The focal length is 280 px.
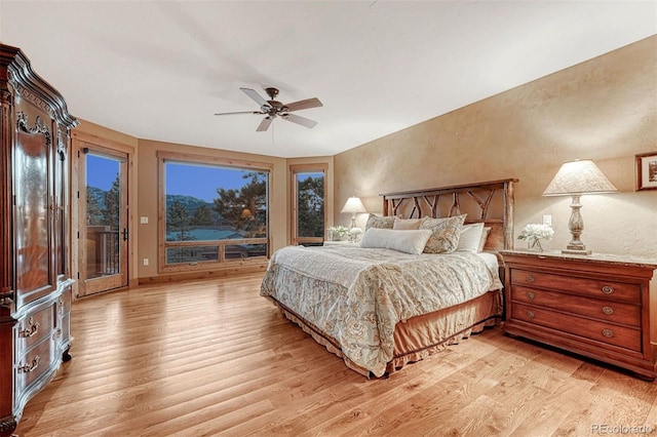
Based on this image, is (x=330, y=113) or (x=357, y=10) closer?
(x=357, y=10)

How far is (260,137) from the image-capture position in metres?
5.03

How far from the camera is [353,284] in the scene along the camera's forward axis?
2.12 m

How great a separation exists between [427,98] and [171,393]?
382 centimetres

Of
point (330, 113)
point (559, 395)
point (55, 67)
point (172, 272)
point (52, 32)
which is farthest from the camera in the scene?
point (172, 272)

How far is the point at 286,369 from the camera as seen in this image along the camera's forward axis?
2.18 m

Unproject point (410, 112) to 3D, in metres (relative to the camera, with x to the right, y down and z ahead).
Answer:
(1.13, -1.47, 3.88)

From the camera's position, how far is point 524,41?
92.7 inches

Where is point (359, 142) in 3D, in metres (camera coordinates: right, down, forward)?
(0.60, -1.46, 5.35)

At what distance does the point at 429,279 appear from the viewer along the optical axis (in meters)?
2.35

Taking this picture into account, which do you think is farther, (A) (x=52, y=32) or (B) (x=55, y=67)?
(B) (x=55, y=67)

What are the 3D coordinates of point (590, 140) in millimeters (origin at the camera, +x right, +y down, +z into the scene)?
(2466, -738, 2639)

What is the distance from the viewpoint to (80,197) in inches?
166

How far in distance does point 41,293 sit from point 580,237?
4391mm

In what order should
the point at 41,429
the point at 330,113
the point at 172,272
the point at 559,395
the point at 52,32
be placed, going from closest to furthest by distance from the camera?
the point at 41,429 → the point at 559,395 → the point at 52,32 → the point at 330,113 → the point at 172,272

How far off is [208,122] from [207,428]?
3.93m

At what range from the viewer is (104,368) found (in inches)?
86.1

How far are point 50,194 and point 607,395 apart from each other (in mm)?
4039

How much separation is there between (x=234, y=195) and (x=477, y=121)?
485cm

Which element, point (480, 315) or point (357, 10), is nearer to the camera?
point (357, 10)

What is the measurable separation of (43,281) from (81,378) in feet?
2.51

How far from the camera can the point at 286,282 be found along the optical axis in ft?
10.7

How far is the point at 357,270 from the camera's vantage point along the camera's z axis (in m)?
2.21
